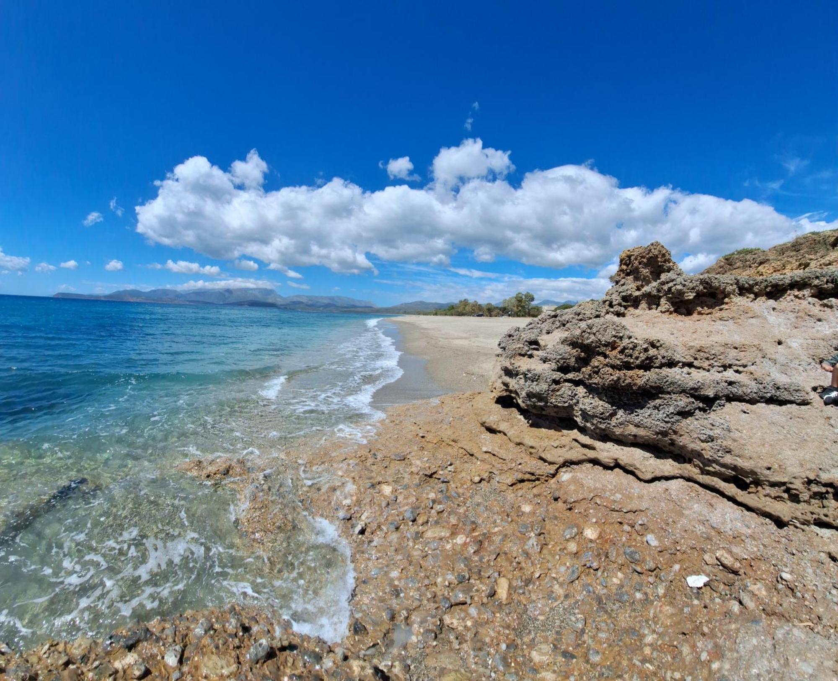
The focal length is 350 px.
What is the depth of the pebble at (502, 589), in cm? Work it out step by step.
Edges: (502, 576), (502, 602)
True span ≈ 32.2 cm
Span in pixels = 602 − 576 = 26 px
Distance from the camera = focal length × true span ÷ span in pixels = 350 × 32.2 ÷ 26 = 433.5 cm
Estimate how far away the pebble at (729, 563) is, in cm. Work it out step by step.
Edges: (715, 551), (739, 572)
True span ≈ 36.0 cm
Span in pixels = √((739 − 715)² + (572 − 551)²) = 32 px
Distance from the camera = focal length × true span ÷ span in pixels = 350 × 36.0 ÷ 32 = 393.8 cm
